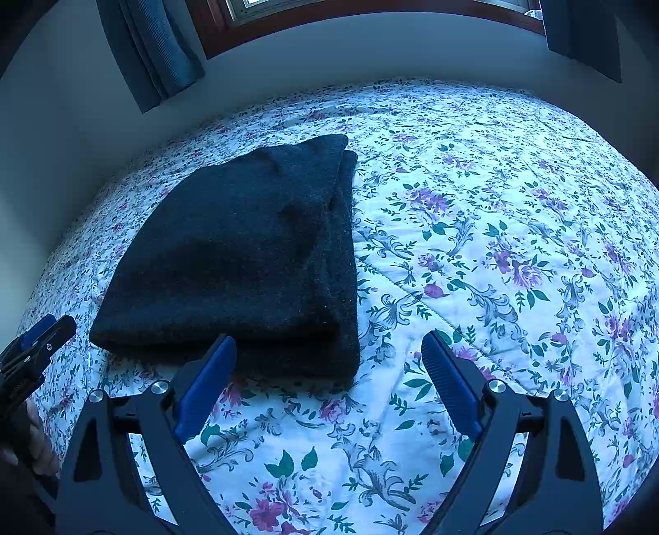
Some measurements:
1. Could you work out the distance between the surface at 125,242 and the surface at 139,243, in centimeters? Tell me briefly.
I get 16.6 cm.
2. Work out whether the surface at 244,362 or the surface at 194,234 is the more distant one. Tell me briefly.
The more distant is the surface at 194,234.
3. Roughly how far is the surface at 194,234 from the surface at 321,118 in the actual scene, in centimeters? Tell me briefly.
Around 39.8 cm.
4. Which is closer to where the photo was taken from, the surface at 337,54 or the surface at 139,243? Tell me briefly.
Going with the surface at 139,243.
5. Is the surface at 125,242 more than 20 cm from where the picture was taken?
yes
